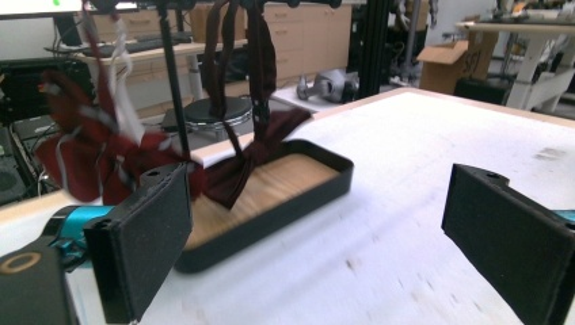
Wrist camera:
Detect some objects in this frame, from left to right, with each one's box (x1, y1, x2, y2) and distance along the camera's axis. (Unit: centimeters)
- dark red ribbon bow: [35, 70, 203, 204]; 21.5 cm
- black keyboard: [81, 39, 179, 58]; 120.0 cm
- wooden drawer cabinet: [94, 9, 176, 42]; 207.9 cm
- black keyboard: [134, 31, 193, 43]; 157.3 cm
- black rectangular tray: [175, 139, 354, 274]; 22.1 cm
- wooden drawer cabinet: [264, 4, 351, 81]; 318.7 cm
- cardboard box: [418, 32, 498, 95]; 204.4 cm
- black keyboard: [479, 16, 575, 26]; 169.6 cm

